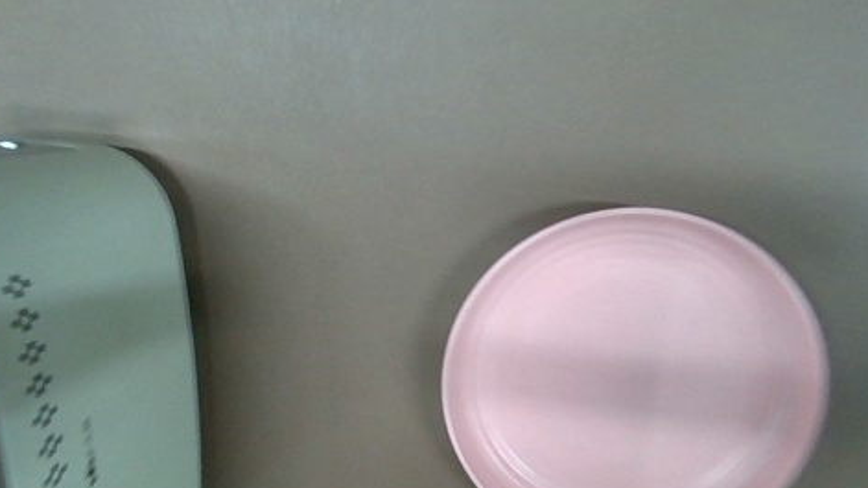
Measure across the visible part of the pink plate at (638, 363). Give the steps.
Physical span ≈ 20.7 cm
Edges: (443, 382), (826, 382)
Span in the image = 826 - 443 = 383 px
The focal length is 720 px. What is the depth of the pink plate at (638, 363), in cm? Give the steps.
Depth = focal length · physical span / span in the image = 720 · 20.7 / 383 = 38.9 cm
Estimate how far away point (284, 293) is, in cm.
40.8
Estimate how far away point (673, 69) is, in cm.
35.3
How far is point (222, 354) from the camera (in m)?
0.422
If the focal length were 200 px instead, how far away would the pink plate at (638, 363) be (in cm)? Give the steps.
Depth = focal length · physical span / span in the image = 200 · 20.7 / 383 = 10.8 cm
